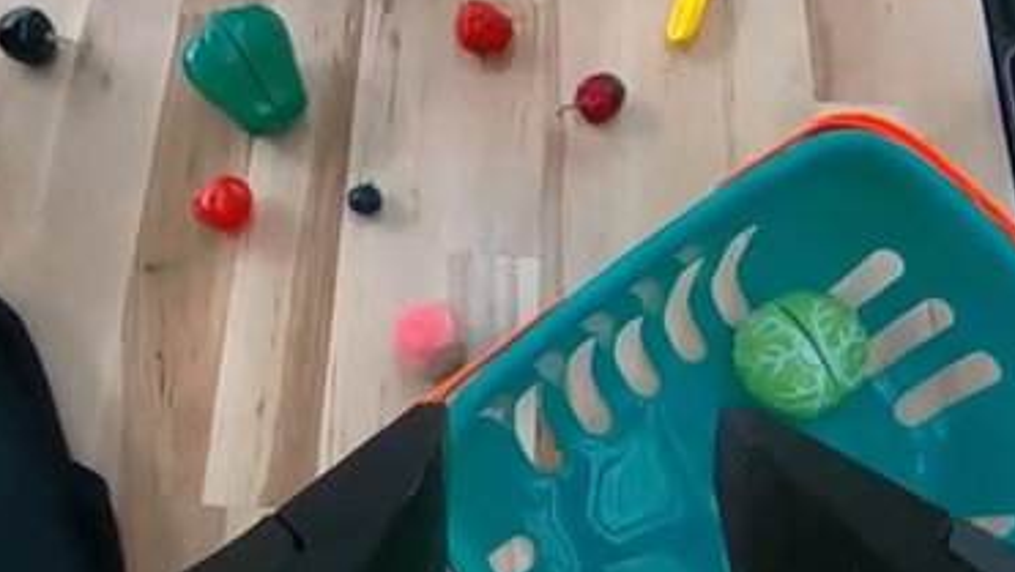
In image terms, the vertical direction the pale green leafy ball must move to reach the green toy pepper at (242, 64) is up.
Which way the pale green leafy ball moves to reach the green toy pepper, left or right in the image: left.
